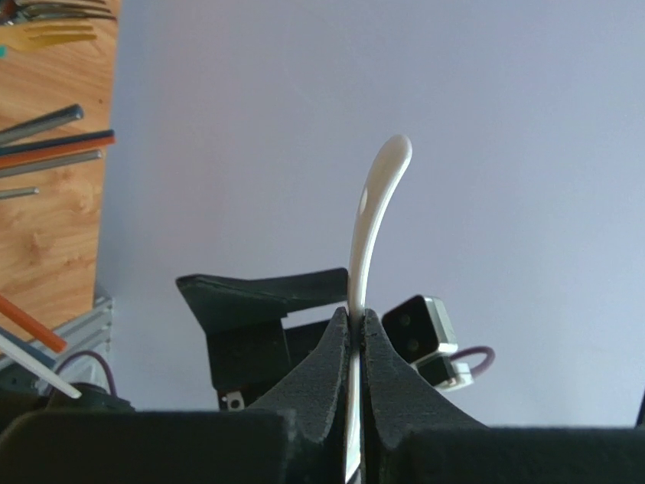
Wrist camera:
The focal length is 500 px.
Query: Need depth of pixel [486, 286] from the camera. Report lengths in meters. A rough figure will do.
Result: 0.80
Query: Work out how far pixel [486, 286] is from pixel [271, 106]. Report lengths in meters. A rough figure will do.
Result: 0.45
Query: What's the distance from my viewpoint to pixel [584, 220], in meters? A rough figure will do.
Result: 0.77
